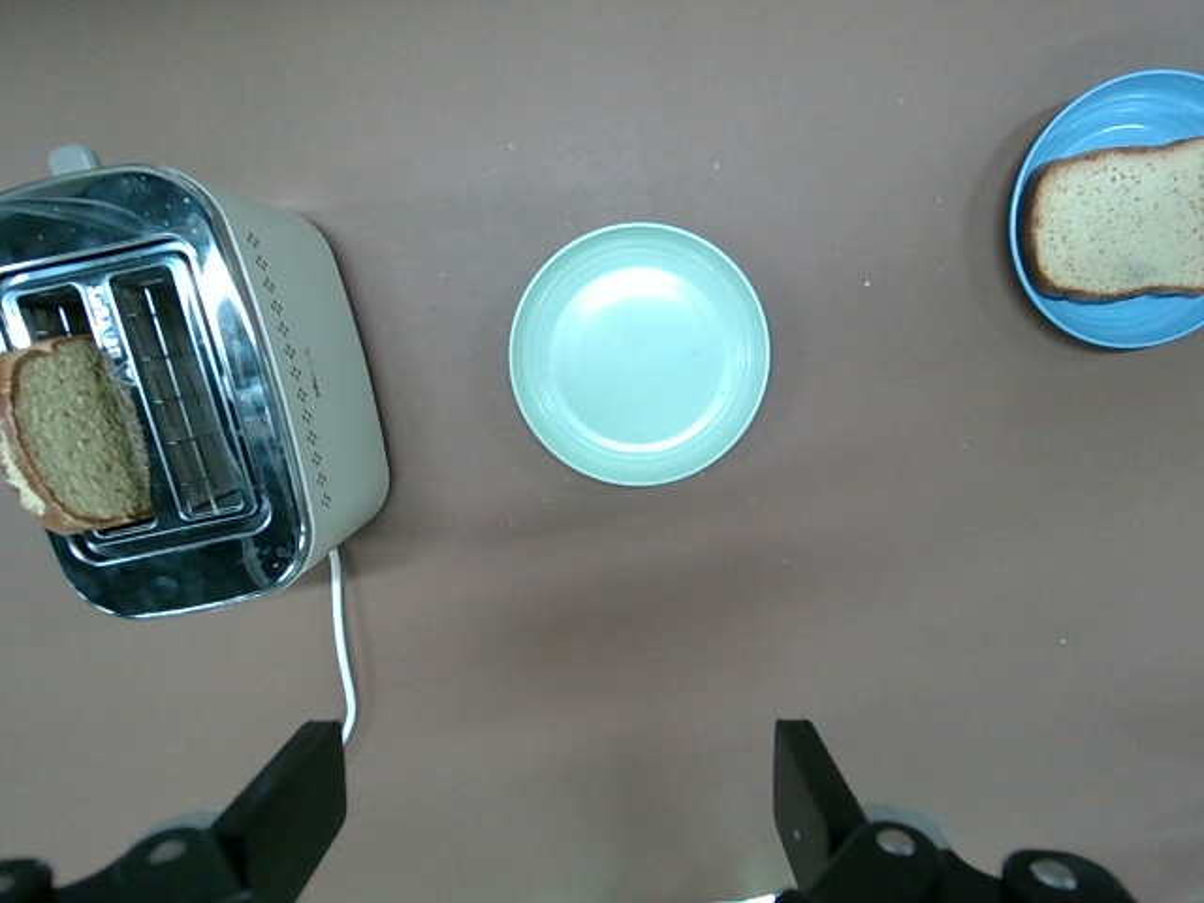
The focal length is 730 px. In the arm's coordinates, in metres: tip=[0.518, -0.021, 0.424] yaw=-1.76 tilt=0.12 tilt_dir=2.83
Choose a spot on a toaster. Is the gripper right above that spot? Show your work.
Toaster: at (207, 290)
Spot straight below the gripper: (602, 429)
Error right in the picture ≈ -0.209 m
Error up in the picture ≈ 0.108 m
Picture right, in the arm's axes = (cos(yaw), sin(yaw)) = (cos(-1.76), sin(-1.76)) = (-0.188, -0.982)
Picture up, in the arm's axes = (-sin(yaw), cos(yaw)) = (0.982, -0.188)
Move = error right · picture right + error up · picture up = -0.209 · (-0.188, -0.982) + 0.108 · (0.982, -0.188) = (0.145, 0.185) m
New position = tip + move = (0.518, -0.021) + (0.145, 0.185) = (0.663, 0.164) m
Distance to move = √(0.145² + 0.185²) = 0.235 m
Lined up (within 0.02 m)? 0.235 ≥ 0.02, so no
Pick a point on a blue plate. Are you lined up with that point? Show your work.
Blue plate: at (642, 333)
Spot straight below the gripper: (602, 429)
Error right in the picture ≈ 0.032 m
Error up in the picture ≈ 0.074 m
Picture right, in the arm's axes = (cos(yaw), sin(yaw)) = (cos(-1.76), sin(-1.76)) = (-0.188, -0.982)
Picture up, in the arm's axes = (-sin(yaw), cos(yaw)) = (0.982, -0.188)
Move = error right · picture right + error up · picture up = 0.032 · (-0.188, -0.982) + 0.074 · (0.982, -0.188) = (0.067, -0.045) m
New position = tip + move = (0.518, -0.021) + (0.067, -0.045) = (0.585, -0.066) m
Distance to move = √(0.067² + (-0.045)²) = 0.081 m
Lined up (within 0.02 m)? 0.081 ≥ 0.02, so no
